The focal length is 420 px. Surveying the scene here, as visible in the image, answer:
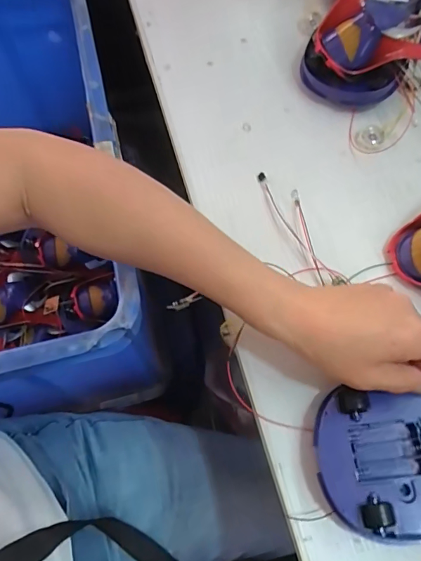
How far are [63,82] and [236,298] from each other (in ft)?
1.664

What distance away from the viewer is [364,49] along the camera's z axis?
15.27 inches

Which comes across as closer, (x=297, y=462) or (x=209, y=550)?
(x=297, y=462)

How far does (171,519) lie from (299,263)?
28.9 centimetres

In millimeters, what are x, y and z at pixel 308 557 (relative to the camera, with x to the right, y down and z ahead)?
(66, 182, 277)

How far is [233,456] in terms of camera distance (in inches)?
18.94

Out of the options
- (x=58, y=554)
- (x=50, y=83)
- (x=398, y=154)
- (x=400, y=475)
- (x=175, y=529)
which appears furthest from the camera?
(x=50, y=83)

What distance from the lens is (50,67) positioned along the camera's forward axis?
59.5 centimetres

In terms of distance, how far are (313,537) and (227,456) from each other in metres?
0.205

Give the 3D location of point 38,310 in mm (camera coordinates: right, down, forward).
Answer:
(-241, 42, 628)

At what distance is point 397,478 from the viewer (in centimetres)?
27.8

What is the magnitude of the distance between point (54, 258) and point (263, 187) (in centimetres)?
36.1

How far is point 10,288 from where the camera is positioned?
2.025 feet

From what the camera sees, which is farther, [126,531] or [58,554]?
[126,531]

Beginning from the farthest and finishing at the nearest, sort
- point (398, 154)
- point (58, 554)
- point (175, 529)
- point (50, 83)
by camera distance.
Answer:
point (50, 83), point (175, 529), point (398, 154), point (58, 554)

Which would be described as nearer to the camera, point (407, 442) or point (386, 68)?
point (407, 442)

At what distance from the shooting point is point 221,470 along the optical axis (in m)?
0.474

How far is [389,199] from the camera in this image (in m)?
0.379

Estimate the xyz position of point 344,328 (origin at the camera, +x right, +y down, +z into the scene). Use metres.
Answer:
(0.084, 0.030, 0.254)

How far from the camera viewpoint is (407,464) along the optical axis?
28.1cm

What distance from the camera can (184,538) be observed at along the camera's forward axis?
0.442 metres

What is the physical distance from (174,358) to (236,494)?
275 mm

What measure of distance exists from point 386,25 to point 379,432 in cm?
35.8
